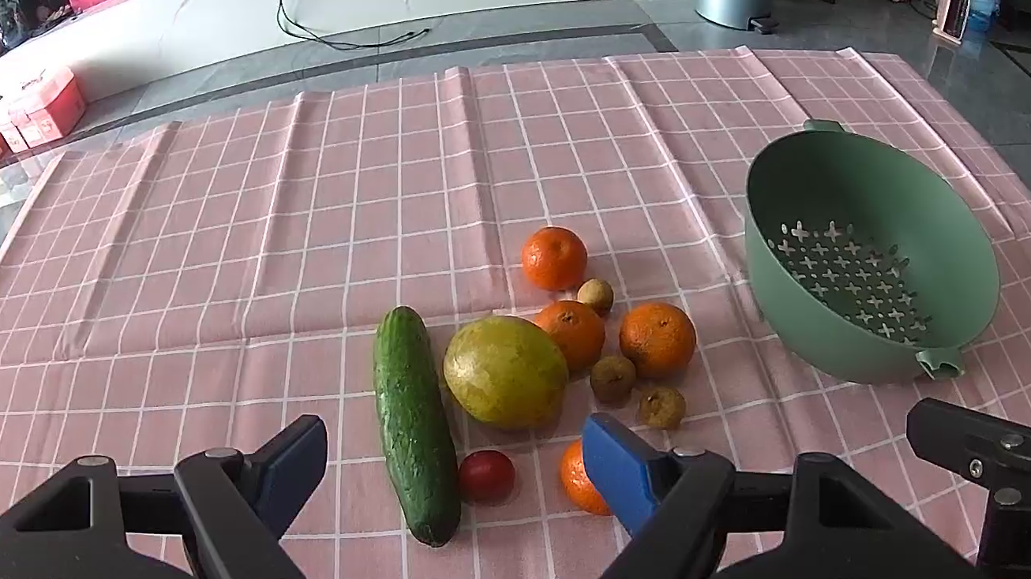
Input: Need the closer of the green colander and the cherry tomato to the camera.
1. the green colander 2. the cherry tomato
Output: 2
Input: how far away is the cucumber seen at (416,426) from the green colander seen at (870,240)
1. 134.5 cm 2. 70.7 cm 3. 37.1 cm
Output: 3
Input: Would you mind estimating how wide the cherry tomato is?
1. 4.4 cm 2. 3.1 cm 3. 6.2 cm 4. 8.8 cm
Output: 2
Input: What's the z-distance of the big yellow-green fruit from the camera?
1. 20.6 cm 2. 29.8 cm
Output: 2
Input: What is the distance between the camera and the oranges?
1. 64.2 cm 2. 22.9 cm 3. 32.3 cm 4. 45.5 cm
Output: 3
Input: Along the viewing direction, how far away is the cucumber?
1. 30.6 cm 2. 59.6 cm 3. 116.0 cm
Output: 1
